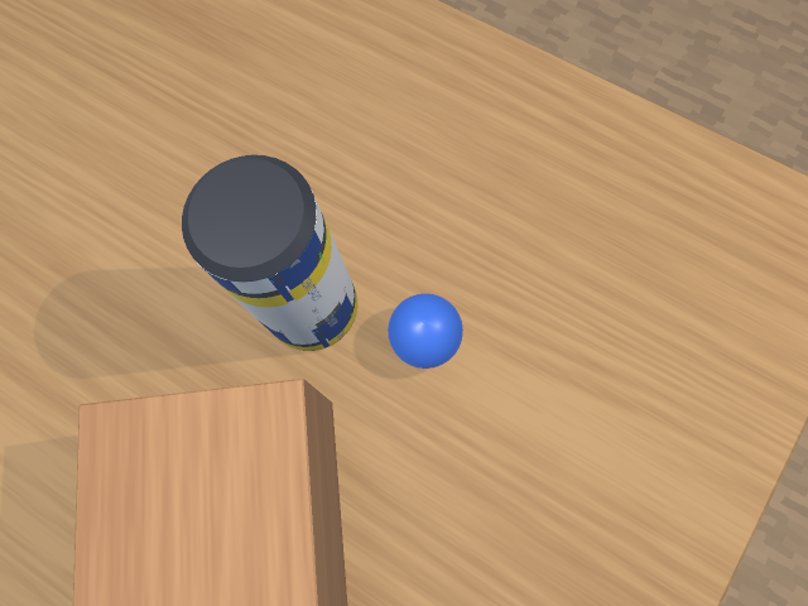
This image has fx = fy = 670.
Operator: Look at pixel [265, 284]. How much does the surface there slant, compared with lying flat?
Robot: 89°.
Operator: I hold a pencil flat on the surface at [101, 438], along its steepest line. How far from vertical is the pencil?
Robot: 90°.
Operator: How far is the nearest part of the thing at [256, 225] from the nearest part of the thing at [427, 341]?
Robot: 2.2 cm.
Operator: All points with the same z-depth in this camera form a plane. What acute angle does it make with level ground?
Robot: 17°.
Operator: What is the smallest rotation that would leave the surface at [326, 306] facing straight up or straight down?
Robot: 90°.
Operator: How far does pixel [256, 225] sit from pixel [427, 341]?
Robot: 11.7 cm.
